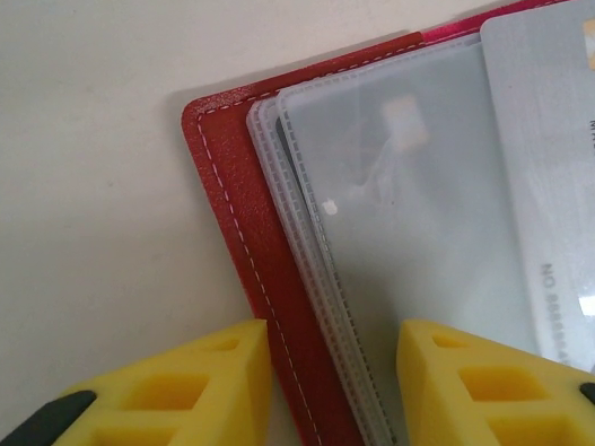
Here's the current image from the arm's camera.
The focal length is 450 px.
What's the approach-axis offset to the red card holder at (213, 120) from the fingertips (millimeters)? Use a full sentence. In the gripper's forward direction, the gap from the tips to the red card holder at (213, 120) measures 21 mm.
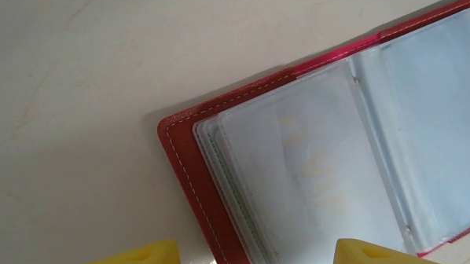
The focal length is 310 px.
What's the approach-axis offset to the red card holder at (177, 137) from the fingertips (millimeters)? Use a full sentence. In the gripper's forward direction, the gap from the tips to the red card holder at (177, 137) measures 38 mm.
